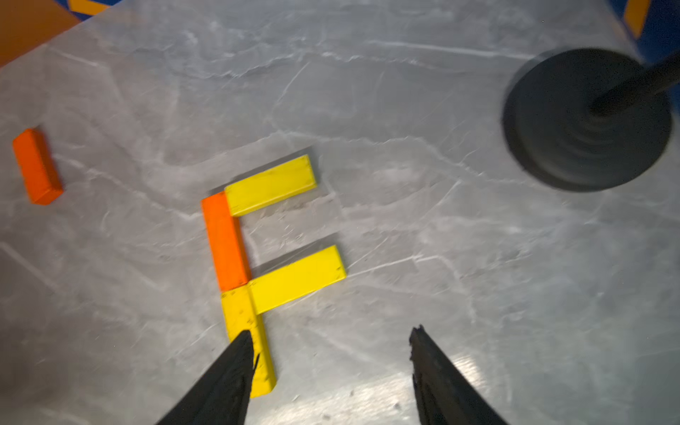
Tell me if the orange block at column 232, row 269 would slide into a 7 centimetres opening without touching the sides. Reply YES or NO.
YES
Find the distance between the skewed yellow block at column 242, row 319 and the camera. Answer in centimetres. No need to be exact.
22
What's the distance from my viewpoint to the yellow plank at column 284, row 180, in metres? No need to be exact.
0.23
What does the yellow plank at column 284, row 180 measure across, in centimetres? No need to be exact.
3
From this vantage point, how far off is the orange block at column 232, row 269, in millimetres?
231
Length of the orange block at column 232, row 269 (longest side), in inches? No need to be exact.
4
